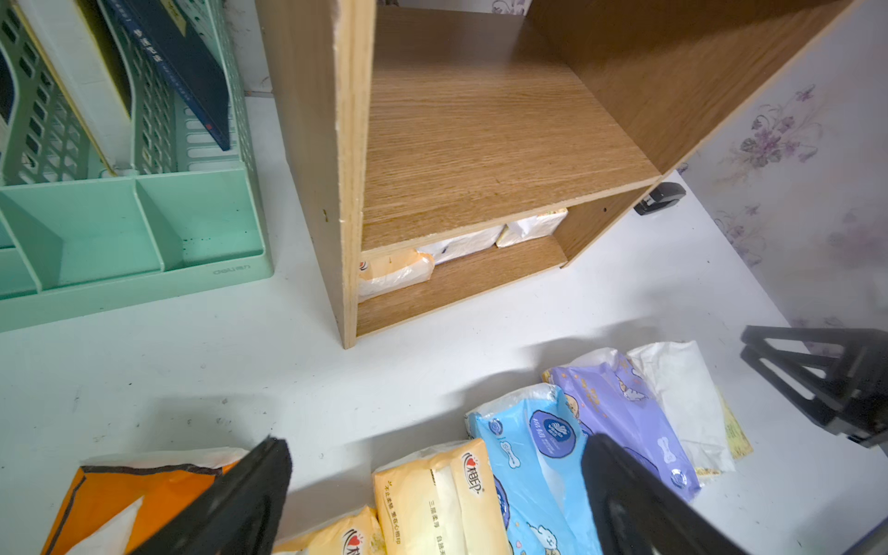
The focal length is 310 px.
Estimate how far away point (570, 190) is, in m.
0.259
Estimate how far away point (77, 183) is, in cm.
24.6
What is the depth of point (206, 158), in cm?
38.4
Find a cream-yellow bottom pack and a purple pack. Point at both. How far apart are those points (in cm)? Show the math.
Cream-yellow bottom pack: pixel (436, 490), depth: about 24.3 cm
Purple pack: pixel (615, 407), depth: about 31.4 cm
Gap across the image: about 18.3 cm
Depth gap = 31.4 - 24.3 = 7.1 cm
Total distance = sqrt(gap across the image^2 + depth gap^2) = sqrt(18.3^2 + 7.1^2) = 19.6 cm
